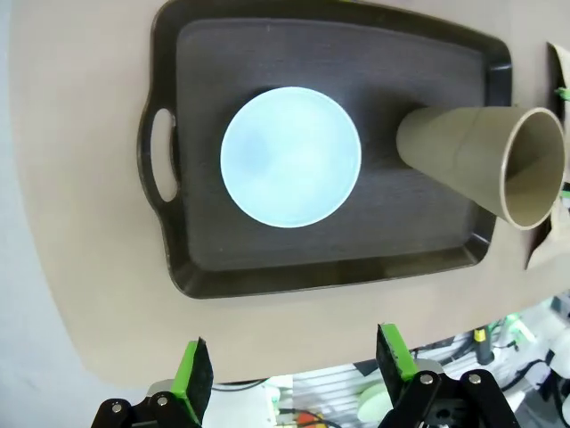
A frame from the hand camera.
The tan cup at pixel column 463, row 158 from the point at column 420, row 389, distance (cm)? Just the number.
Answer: 19.8
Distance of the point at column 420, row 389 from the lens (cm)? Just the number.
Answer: 8.7
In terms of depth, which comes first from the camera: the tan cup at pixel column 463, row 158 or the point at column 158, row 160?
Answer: tan cup at pixel column 463, row 158
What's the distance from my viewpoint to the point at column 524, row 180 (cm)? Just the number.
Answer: 23.3
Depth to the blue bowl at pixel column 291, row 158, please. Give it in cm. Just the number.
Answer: 29.7
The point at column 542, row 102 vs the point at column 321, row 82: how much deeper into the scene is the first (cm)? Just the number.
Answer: 7.9
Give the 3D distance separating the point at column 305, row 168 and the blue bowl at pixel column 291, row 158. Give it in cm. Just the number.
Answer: 1.6
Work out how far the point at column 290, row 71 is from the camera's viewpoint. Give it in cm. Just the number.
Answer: 28.7
